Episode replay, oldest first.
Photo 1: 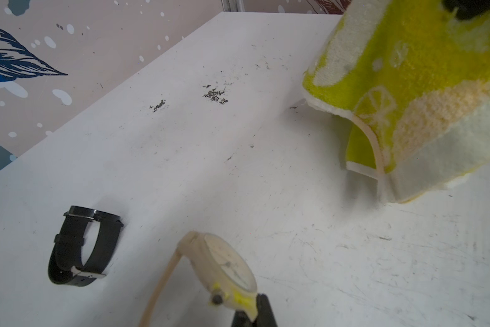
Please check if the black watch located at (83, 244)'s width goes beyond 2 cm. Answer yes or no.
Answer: yes
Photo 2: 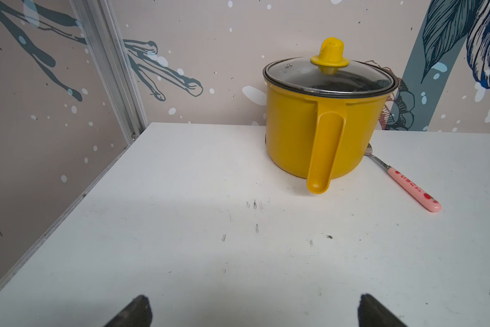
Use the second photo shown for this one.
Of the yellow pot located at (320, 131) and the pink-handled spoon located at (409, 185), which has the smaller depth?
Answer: the yellow pot
